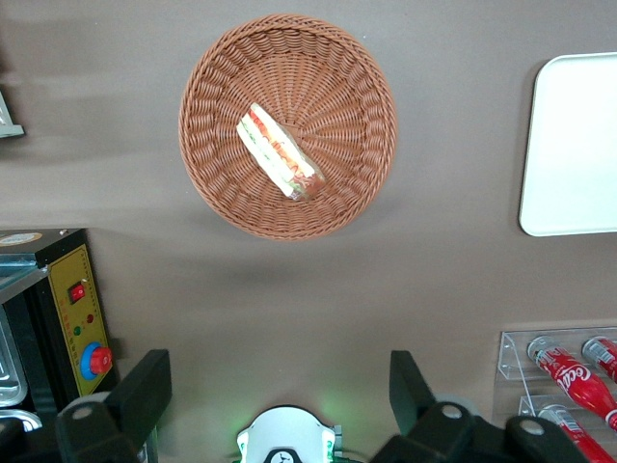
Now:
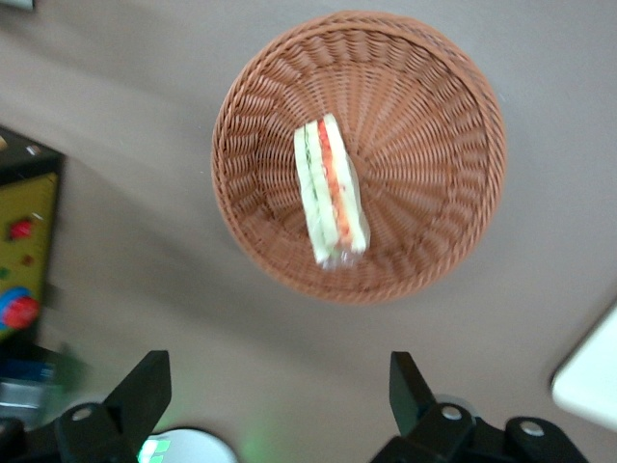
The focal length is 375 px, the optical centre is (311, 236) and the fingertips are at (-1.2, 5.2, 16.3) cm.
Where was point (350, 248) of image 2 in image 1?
[305, 176]
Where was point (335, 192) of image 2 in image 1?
[278, 148]
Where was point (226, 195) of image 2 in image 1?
[210, 194]
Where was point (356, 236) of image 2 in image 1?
[305, 168]
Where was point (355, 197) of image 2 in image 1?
[294, 147]
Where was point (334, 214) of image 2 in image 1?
[285, 163]
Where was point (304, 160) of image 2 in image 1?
[250, 141]
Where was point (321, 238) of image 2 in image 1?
[283, 181]
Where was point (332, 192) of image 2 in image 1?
[277, 149]
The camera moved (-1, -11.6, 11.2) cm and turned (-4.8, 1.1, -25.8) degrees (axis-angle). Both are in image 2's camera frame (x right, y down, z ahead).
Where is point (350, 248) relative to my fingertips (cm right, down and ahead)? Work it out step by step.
In image 1: (305, 176)
Lens distortion: small
With the camera's turn undone = (305, 176) rotated by (4.8, -1.1, 25.8) degrees = (332, 146)
Shift in y = 146 − 248 = -102 px
Pixels from centre = 146 − 236 = -90 px
Depth = (focal length × move down − pixels from centre × move ahead) / shift = (375 × (-11.6) − (-90) × 11.2) / (-102) = (-4350 − (-1008)) / (-102) = -3342 / (-102) = 32.8 cm
Right of the camera = (x − centre x) × depth / focal length = (350 − 311) × 32.8 / 375 = 3.4 cm
Down from the camera = (y − centre y) × depth / focal length = (248 − 236) × 32.8 / 375 = 1.0 cm
From the fingertips = (right, down, depth) − fingertips = (3.4, 1.0, 32.8) − (-1.2, 5.2, 16.3) = (4.6, -4.2, 16.5) cm
If I closed now, would that point be between the fingertips? no
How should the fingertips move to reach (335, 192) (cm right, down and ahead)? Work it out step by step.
In image 1: (278, 148)
Lens distortion: small
With the camera's turn undone = (278, 148) rotated by (4.8, -1.1, 25.8) degrees = (320, 108)
Shift in y = 108 − 192 = -84 px
Pixels from centre = 108 − 236 = -128 px
Depth = (focal length × move down − pixels from centre × move ahead) / shift = (375 × (-11.6) − (-128) × 11.2) / (-84) = (-4350 − (-1433.6)) / (-84) = -2916.4 / (-84) = 34.7 cm
Right of the camera = (x − centre x) × depth / focal length = (335 − 311) × 34.7 / 375 = 2.2 cm
Down from the camera = (y − centre y) × depth / focal length = (192 − 236) × 34.7 / 375 = -4.1 cm
From the fingertips = (right, down, depth) − fingertips = (2.2, -4.1, 34.7) − (-1.2, 5.2, 16.3) = (3.4, -9.3, 18.4) cm
If I closed now, would that point be between the fingertips? no
